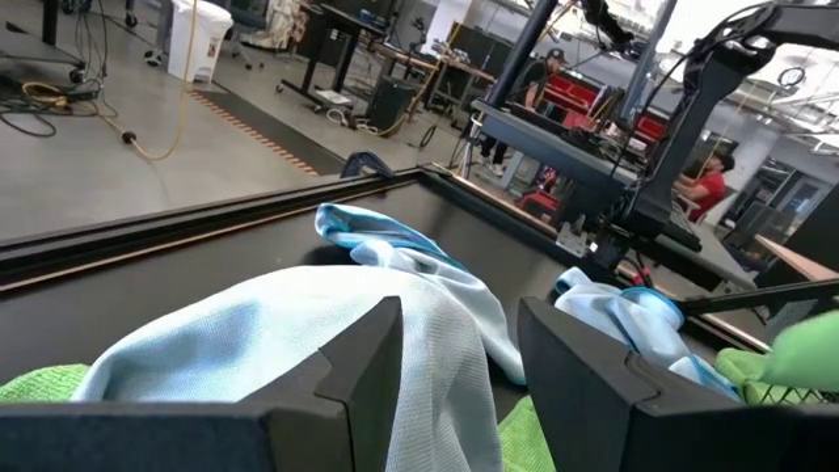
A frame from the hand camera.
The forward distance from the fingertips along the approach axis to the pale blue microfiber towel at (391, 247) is 28.1 centimeters.
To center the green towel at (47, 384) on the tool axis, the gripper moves 18.3 centimeters to the left and 7.3 centimeters down.
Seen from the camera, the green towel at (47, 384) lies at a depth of 19.3 centimeters.
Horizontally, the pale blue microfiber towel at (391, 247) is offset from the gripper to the left.
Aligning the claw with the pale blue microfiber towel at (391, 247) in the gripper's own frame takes 4.2 centimeters to the left and 8.9 centimeters down.
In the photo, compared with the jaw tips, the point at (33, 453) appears lower.
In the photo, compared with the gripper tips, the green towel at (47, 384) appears lower.
